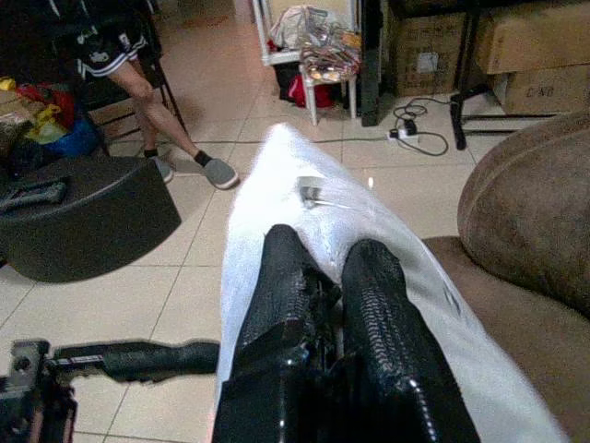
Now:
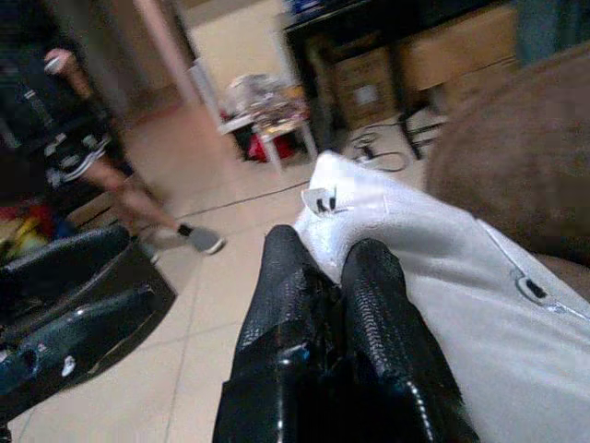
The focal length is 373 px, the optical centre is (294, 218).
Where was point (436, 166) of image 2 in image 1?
[480, 181]
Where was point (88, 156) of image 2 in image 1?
[118, 56]
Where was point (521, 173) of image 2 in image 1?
[574, 219]
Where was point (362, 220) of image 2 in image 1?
moved
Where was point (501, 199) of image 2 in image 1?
[540, 238]
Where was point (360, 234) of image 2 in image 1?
moved
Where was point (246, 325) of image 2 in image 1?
on the gripper
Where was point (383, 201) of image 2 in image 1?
moved
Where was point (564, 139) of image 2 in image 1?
out of view
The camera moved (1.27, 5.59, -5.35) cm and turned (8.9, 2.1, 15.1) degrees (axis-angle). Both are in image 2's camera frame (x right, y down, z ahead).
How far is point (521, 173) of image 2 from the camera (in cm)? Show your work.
Match in image 1: (574, 219)
Lens distortion: small
Without the rotation = (574, 219) rotated by (-8.9, -2.1, -15.1) degrees = (551, 206)
Parallax in y = 206 − 173 = 33 px
Pixels from centre = 206 − 218 = -12 px
Depth = (focal length × move down − pixels from centre × move ahead) / parallax = (373 × 5.59 − (-12) × (-5.35)) / 33 = (2085.07 − 64.2) / 33 = 2020.87 / 33 = 61.2 cm
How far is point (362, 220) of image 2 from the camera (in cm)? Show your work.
Match in image 1: it moved, so can't triangulate
Depth by eye ≈ 10.3 cm
